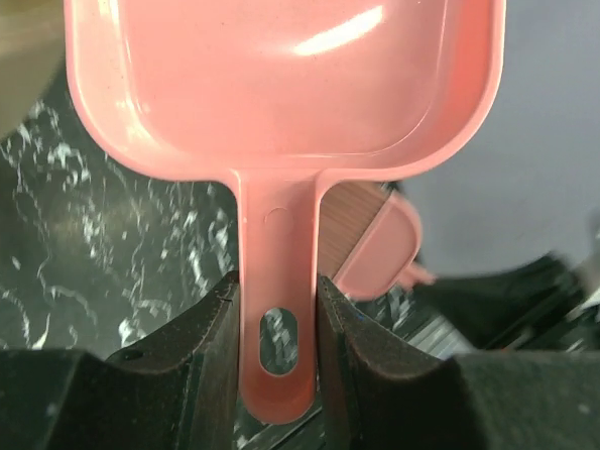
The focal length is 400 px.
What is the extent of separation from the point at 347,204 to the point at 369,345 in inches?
11.95

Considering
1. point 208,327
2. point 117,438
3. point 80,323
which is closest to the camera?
point 117,438

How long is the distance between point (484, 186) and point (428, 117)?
2.012 feet

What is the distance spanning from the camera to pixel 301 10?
151 millimetres

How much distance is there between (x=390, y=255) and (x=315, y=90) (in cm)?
25.2

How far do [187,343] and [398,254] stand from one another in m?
0.319

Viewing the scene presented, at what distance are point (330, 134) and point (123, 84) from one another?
0.082m

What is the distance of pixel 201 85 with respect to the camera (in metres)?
0.154

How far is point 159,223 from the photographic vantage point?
0.448 metres

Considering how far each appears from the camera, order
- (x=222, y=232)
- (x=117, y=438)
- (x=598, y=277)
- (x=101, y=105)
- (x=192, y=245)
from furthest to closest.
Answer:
(x=222, y=232)
(x=192, y=245)
(x=598, y=277)
(x=101, y=105)
(x=117, y=438)

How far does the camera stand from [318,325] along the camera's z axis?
0.093 metres

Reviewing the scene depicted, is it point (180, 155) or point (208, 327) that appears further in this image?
point (180, 155)

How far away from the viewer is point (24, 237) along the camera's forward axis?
0.358 meters

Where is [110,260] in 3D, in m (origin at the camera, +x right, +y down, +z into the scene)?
(-0.200, 0.038, 0.406)

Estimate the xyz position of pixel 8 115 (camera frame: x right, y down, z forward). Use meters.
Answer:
(-0.265, -0.099, 0.347)

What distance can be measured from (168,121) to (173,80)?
1.6cm

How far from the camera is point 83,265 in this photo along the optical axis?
0.388 m

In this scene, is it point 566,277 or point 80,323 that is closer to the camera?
point 566,277

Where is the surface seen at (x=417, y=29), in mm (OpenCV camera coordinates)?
(44, -73, 150)

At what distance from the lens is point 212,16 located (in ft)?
0.496

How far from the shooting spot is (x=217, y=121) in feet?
0.510

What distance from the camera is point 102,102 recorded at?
0.448 ft

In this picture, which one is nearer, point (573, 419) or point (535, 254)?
point (573, 419)
